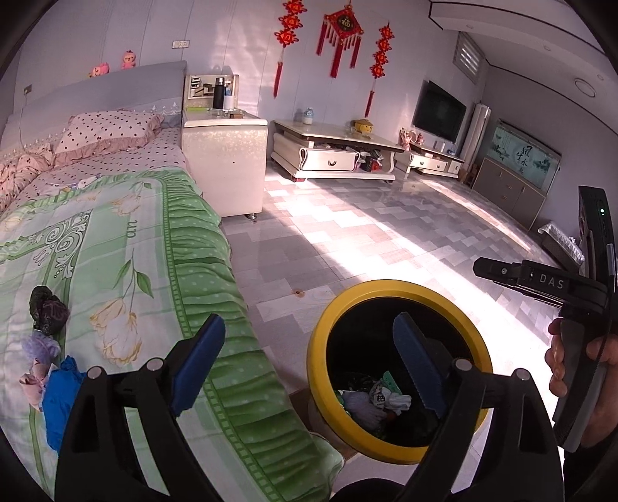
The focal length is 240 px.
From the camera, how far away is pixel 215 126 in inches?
39.62

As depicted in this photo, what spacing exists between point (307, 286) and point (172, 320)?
839mm

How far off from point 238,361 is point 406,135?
12.319 ft

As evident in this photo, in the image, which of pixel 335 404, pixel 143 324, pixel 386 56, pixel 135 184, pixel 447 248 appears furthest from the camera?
pixel 386 56

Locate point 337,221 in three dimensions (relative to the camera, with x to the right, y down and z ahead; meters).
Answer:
(0.184, -0.200, 1.616)

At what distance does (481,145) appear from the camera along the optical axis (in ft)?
12.045

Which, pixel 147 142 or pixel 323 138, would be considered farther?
pixel 323 138

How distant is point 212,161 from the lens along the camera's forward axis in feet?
3.550

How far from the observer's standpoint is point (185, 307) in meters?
0.285

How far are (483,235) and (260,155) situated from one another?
2345mm

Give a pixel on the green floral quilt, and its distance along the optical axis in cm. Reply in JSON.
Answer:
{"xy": [116, 251], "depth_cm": 32.9}

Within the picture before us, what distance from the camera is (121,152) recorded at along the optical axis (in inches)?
38.25

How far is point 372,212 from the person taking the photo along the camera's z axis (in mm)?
1850

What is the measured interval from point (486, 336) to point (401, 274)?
2.097 ft

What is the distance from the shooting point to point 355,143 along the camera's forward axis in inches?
80.66

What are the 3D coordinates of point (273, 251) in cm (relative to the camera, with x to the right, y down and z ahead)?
(-19.3, 0.1, 123.8)

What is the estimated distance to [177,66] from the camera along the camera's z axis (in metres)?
1.265

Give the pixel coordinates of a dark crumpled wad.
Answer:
(48, 309)

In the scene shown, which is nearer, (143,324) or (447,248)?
(143,324)

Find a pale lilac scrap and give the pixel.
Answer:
(39, 346)
